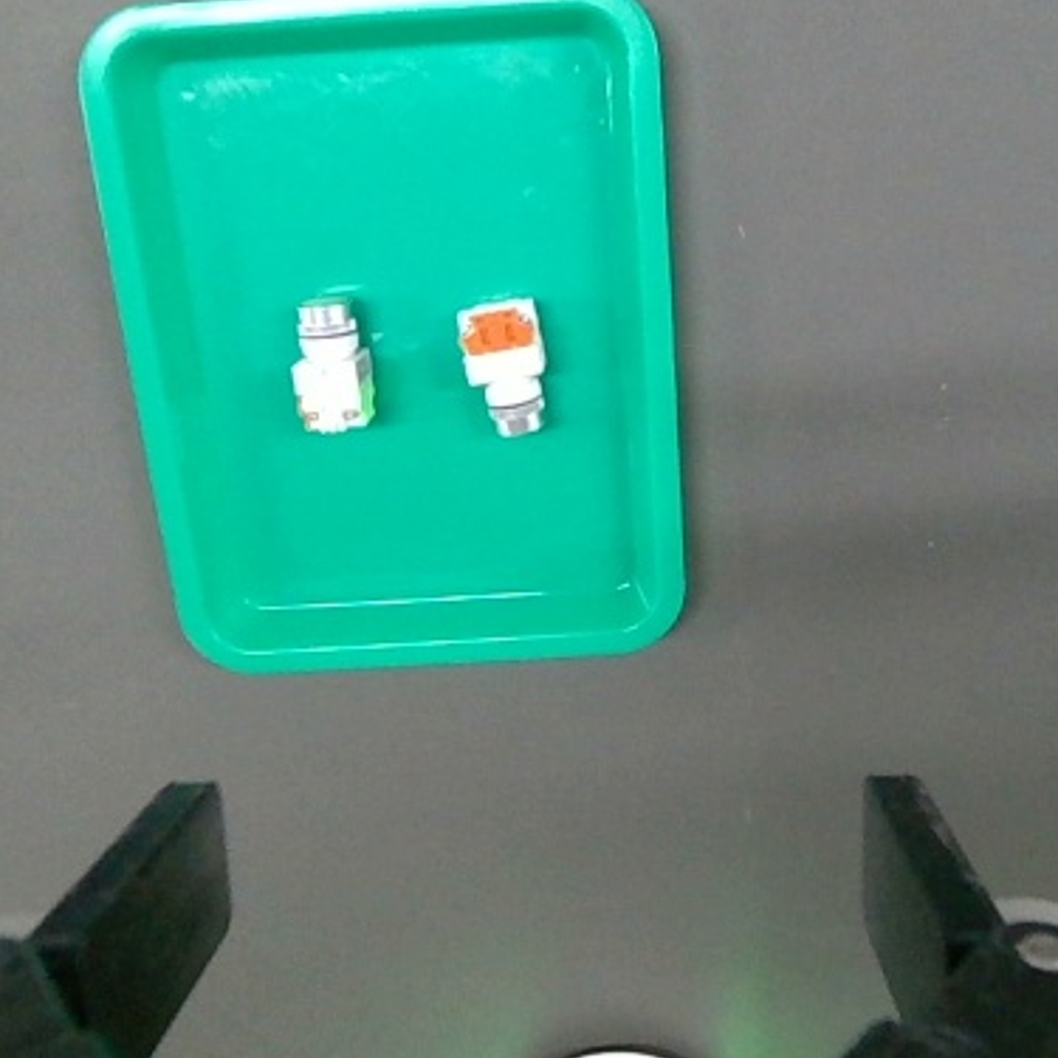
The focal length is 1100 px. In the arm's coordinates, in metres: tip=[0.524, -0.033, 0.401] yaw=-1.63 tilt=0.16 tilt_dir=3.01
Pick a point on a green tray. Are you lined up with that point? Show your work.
Green tray: pixel (424, 156)
Going straight down, the gripper lands at: (606, 364)
Gap right in the image ≈ -0.085 m
Gap up in the image ≈ 0.104 m
Image right, in the arm's axes = (cos(yaw), sin(yaw)) = (cos(-1.63), sin(-1.63)) = (-0.059, -0.998)
Image up, in the arm's axes = (-sin(yaw), cos(yaw)) = (0.998, -0.059)
Move = gap right × image right + gap up × image up = -0.085 × (-0.059, -0.998) + 0.104 × (0.998, -0.059) = (0.109, 0.079) m
Goal = tip + move = (0.524, -0.033) + (0.109, 0.079) = (0.633, 0.046) m
Length of the move = √(0.109² + 0.079²) = 0.135 m
Lined up (within 0.02 m)? 0.135 ≥ 0.02, so no
